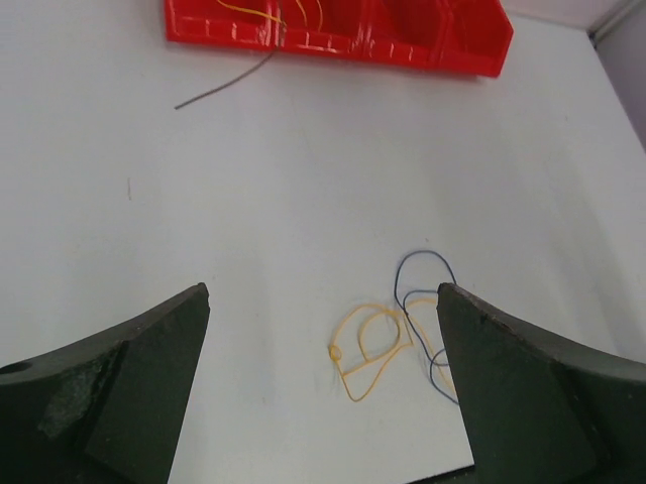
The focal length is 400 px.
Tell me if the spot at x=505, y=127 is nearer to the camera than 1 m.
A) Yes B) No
A)
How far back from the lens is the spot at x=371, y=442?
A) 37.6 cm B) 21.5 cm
A)
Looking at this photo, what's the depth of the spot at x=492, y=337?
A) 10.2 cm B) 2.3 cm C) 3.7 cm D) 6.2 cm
A)
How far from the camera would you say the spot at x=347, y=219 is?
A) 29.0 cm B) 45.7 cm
B)
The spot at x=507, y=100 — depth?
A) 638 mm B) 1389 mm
A)
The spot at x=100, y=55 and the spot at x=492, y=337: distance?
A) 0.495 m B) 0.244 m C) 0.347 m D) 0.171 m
A)
